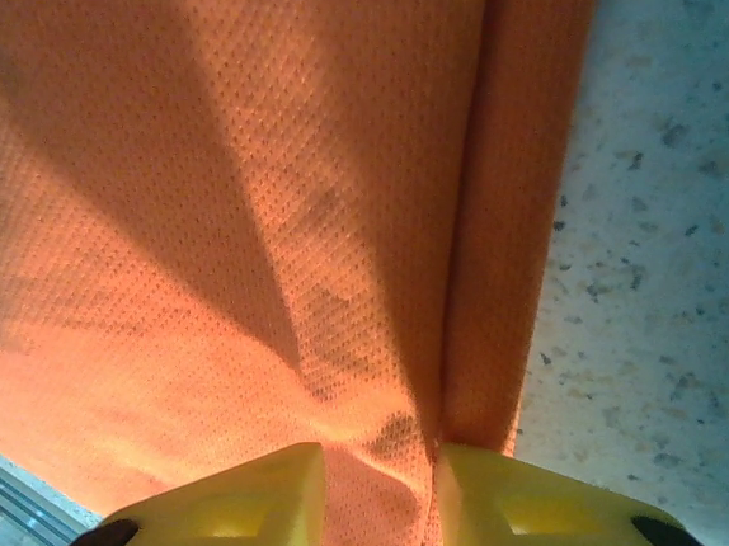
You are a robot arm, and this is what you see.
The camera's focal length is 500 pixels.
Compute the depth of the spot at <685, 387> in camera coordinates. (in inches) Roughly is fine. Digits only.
3
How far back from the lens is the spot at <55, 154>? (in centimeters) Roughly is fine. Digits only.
9
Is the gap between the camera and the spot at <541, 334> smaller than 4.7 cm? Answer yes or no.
no
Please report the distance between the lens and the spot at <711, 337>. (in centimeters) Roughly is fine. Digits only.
7
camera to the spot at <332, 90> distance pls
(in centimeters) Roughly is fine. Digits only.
7
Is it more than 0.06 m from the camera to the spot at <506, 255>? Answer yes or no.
yes
